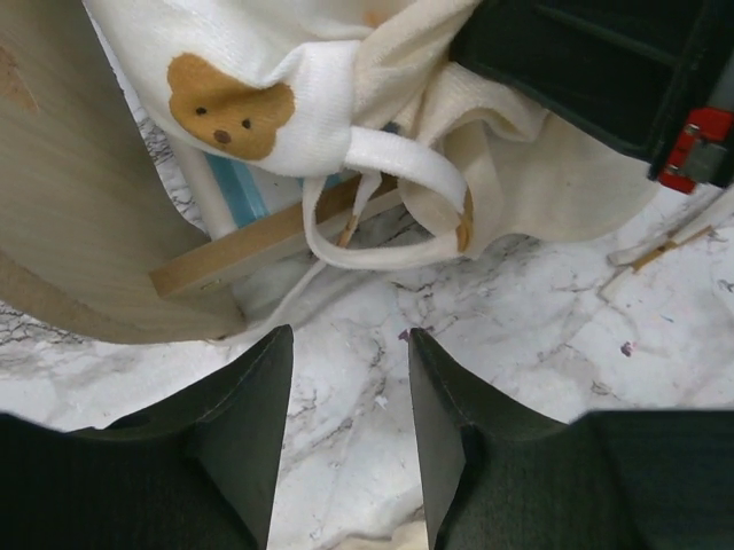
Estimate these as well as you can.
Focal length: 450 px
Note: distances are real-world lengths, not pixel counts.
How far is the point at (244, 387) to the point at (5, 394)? 30.5 cm
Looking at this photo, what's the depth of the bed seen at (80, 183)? 16.2 cm
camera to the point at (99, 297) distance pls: 14.0 cm
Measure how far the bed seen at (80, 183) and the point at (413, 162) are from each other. 12.1 cm
